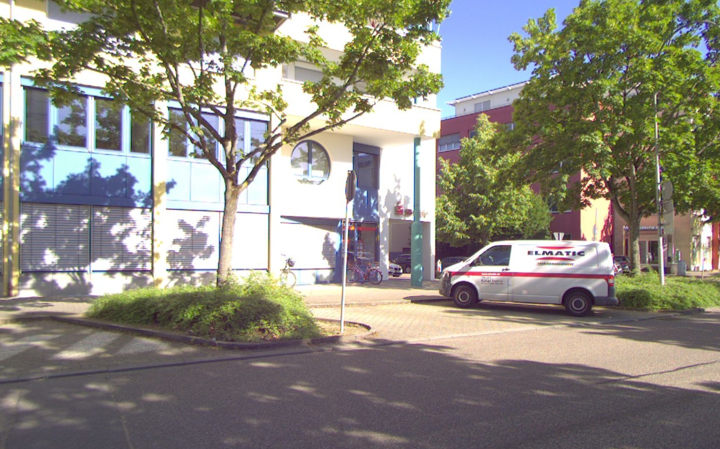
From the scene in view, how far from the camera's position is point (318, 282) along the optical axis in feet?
66.8

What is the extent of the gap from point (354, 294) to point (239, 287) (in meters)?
6.01

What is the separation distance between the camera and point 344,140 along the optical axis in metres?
21.9

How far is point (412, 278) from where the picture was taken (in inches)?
870

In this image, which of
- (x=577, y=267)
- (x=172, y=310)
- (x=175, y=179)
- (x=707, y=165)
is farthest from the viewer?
(x=707, y=165)

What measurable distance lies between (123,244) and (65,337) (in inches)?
307

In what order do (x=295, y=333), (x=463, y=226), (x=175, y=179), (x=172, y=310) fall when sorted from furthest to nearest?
(x=463, y=226) → (x=175, y=179) → (x=172, y=310) → (x=295, y=333)

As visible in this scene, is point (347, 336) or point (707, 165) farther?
point (707, 165)

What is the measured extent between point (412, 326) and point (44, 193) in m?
11.5

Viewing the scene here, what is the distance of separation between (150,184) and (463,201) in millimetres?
20176

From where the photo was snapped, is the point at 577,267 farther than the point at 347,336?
Yes

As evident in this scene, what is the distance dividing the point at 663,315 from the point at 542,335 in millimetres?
5630

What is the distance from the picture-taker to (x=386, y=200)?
2518 centimetres

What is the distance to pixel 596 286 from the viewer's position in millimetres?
13250

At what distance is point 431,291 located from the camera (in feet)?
55.6

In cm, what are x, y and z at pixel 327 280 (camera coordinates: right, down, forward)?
(-139, 231, 2106)

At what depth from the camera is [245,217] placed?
17.7m

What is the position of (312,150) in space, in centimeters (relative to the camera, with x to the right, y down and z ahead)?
(-207, -307, 2169)

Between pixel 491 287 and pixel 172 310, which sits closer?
pixel 172 310

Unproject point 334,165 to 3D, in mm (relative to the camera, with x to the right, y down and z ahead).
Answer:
(-1130, -2425, 21652)

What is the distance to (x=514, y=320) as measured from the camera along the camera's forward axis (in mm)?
11368

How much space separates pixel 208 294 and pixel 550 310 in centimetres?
919

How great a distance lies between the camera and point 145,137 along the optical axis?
52.6 feet
